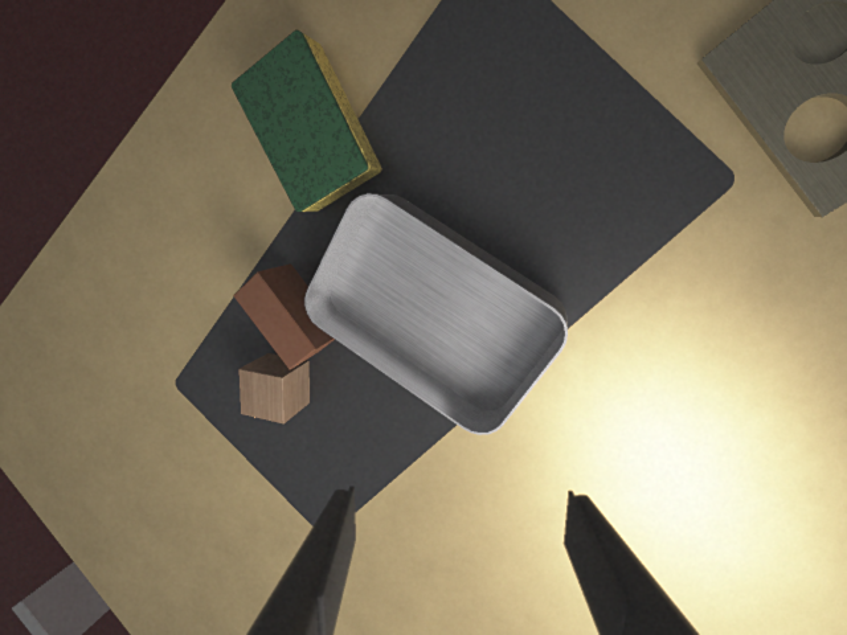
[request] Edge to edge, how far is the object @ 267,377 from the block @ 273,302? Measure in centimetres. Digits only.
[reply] 1.5
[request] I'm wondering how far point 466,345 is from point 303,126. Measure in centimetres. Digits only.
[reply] 21.5
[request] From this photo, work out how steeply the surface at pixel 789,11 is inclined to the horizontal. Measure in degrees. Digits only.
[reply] 0
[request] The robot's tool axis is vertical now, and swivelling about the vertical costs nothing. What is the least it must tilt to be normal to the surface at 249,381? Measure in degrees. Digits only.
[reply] 0
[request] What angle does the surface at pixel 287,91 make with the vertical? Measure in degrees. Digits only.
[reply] 90
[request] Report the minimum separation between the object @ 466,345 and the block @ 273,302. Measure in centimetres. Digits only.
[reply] 0.8
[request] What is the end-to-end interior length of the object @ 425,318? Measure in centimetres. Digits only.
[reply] 18.5
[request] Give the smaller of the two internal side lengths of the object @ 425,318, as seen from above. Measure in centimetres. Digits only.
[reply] 11.6
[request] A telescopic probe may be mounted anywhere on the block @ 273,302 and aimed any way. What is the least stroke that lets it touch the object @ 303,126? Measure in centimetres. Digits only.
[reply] 5.6
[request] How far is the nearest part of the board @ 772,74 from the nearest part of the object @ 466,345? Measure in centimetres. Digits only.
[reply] 15.9
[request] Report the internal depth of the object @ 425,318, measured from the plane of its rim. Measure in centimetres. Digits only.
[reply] 4.0
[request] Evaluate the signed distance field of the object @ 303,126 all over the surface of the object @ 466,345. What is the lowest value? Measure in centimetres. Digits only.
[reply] 1.6
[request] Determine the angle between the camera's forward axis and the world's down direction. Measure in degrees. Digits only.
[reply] 22
